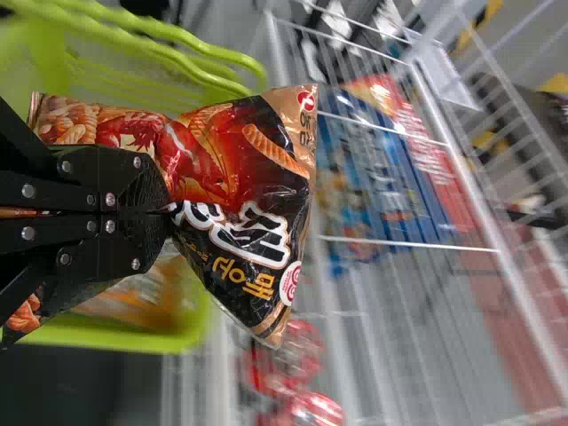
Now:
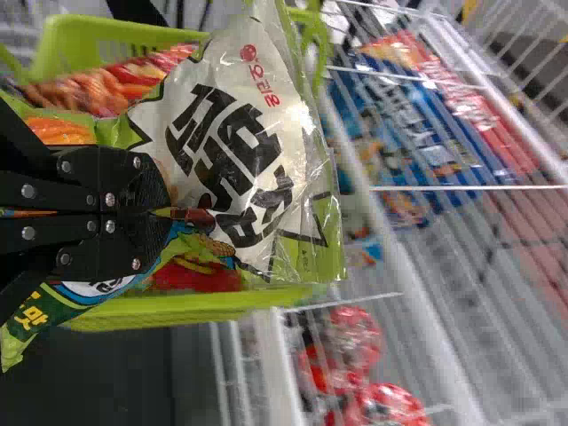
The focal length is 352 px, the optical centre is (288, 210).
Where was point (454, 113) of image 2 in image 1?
[415, 163]
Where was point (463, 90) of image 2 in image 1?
[427, 143]
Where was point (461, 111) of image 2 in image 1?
[421, 163]
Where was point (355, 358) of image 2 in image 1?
[295, 366]
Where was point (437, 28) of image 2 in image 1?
[417, 76]
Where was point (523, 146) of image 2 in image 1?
[467, 207]
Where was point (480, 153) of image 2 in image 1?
[429, 206]
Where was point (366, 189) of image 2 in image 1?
[312, 240]
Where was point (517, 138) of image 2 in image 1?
[465, 198]
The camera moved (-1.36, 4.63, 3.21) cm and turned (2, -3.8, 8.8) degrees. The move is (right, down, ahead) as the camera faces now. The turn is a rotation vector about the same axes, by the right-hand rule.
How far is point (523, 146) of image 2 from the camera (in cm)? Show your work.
Match in image 1: (467, 207)
Lens distortion: small
Corrected for the turn = (467, 207) rotated by (-2, 3.8, -8.8) degrees = (495, 189)
Disparity in y = 189 - 146 = 43 px
Pixels from centre = 189 - 210 = -21 px
Depth = (focal length * move down - pixels from centre * move ahead) / disparity = (352 * 4.63 - (-21) * 3.21) / 43 = (1629.76 - (-67.41)) / 43 = 1697.17 / 43 = 39.5 cm
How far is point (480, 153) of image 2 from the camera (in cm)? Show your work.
Match in image 1: (429, 206)
Lens distortion: small
Corrected for the turn = (429, 206) rotated by (-2, 3.8, -8.8) degrees = (455, 194)
Disparity in y = 194 - 153 = 41 px
Pixels from centre = 194 - 210 = -16 px
Depth = (focal length * move down - pixels from centre * move ahead) / disparity = (352 * 4.63 - (-16) * 3.21) / 41 = (1629.76 - (-51.36)) / 41 = 1681.12 / 41 = 41.0 cm
